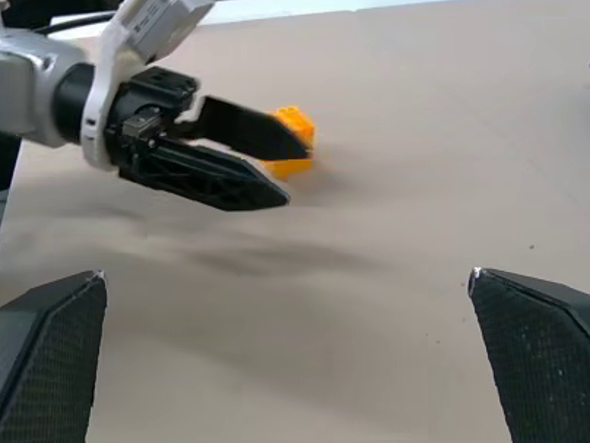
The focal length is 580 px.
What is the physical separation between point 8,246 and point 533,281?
352 millimetres

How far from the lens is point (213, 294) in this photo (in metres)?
0.329

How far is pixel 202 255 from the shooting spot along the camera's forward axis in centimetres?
35.7

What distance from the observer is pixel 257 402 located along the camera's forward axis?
269 millimetres

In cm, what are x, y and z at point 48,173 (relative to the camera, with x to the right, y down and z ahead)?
(-19.1, -3.8, 43.7)

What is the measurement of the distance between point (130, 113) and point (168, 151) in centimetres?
2.8

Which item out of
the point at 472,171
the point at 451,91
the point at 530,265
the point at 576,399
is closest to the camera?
the point at 576,399

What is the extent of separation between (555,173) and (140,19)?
31.4 cm

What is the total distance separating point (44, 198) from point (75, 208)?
3.1 cm

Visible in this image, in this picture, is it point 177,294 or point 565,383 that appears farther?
point 177,294

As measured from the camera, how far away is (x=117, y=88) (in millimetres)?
299

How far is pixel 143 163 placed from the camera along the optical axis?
296mm

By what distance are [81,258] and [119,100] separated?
0.112 meters

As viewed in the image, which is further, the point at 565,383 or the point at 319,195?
the point at 319,195

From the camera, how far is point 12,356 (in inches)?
2.60

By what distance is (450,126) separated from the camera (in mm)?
503

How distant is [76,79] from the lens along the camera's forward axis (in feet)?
1.009

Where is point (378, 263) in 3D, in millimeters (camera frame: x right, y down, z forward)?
(49, 25, 353)

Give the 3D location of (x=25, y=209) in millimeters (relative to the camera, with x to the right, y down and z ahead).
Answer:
(-192, -8, 398)

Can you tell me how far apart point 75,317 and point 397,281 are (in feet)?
0.899

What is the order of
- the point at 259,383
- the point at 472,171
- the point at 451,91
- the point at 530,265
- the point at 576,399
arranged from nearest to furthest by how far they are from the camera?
the point at 576,399
the point at 259,383
the point at 530,265
the point at 472,171
the point at 451,91

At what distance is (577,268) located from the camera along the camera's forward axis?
354 millimetres

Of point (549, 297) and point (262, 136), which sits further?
point (262, 136)
